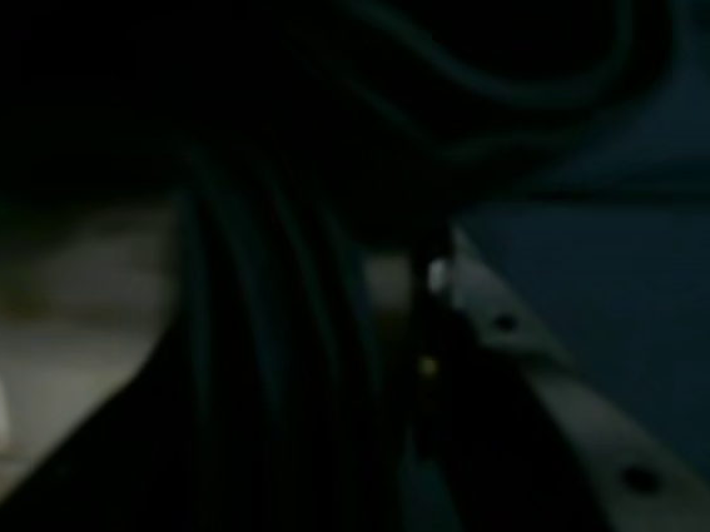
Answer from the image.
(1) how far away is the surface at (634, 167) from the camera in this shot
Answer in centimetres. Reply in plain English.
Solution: The camera is separated from the surface at (634, 167) by 16.1 centimetres.
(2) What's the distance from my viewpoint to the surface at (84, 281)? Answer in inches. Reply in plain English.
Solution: From the lens, the surface at (84, 281) is about 5.6 inches away.
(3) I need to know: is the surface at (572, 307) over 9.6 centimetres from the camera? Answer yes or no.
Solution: yes
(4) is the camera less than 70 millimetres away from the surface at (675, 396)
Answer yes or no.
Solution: no
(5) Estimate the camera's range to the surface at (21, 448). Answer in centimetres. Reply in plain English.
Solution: From the lens, the surface at (21, 448) is about 14.1 centimetres away.
